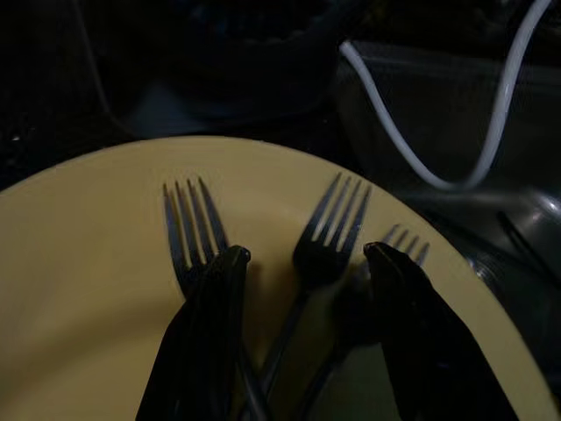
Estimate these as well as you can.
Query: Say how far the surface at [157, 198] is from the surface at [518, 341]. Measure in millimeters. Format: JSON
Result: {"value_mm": 149}
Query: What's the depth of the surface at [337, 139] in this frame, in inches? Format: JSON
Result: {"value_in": 9.6}
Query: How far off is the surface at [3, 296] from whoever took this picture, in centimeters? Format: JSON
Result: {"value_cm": 11.2}
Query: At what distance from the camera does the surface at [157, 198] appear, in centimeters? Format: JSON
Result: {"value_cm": 14.2}
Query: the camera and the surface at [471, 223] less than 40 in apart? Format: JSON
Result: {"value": true}
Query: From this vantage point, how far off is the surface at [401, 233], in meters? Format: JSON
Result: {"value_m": 0.163}
